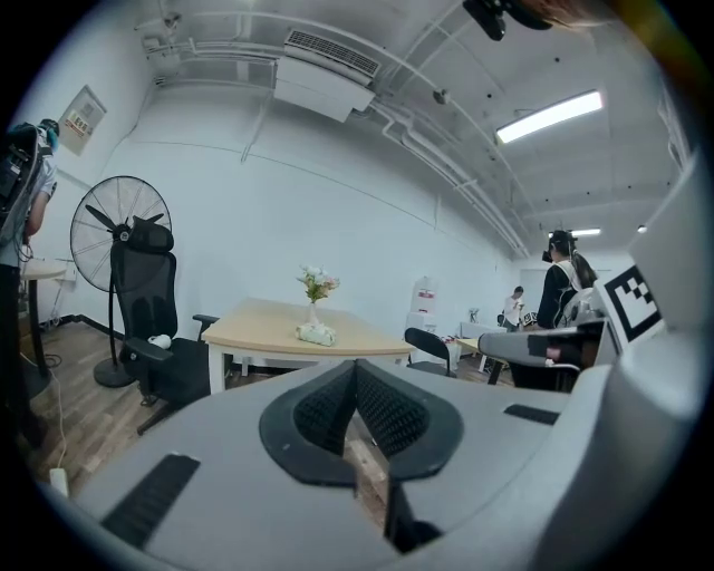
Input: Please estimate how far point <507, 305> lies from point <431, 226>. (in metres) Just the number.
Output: 2.27
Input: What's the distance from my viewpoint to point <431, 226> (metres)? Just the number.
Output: 2.32
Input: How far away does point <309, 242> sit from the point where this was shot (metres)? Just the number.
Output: 1.58
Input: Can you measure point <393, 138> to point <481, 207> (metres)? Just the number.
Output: 1.92
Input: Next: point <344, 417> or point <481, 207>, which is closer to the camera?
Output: point <344, 417>
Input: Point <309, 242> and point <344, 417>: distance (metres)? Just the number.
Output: 1.62
